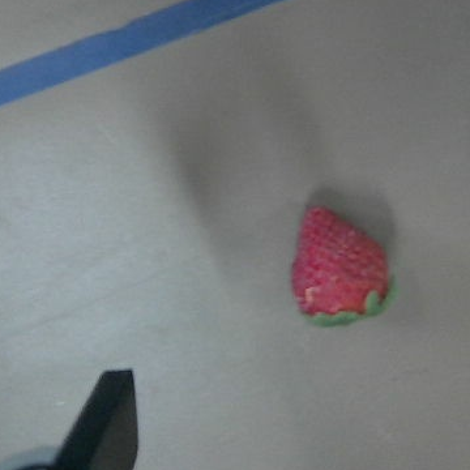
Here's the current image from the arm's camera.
Q: Would the strawberry at (342, 286) go between two walls 5.9 cm apart? Answer yes or no.
A: Yes
Q: Please report the distance between the lens and the strawberry at (342, 286). (Unit: centimetres)
A: 17.4 cm
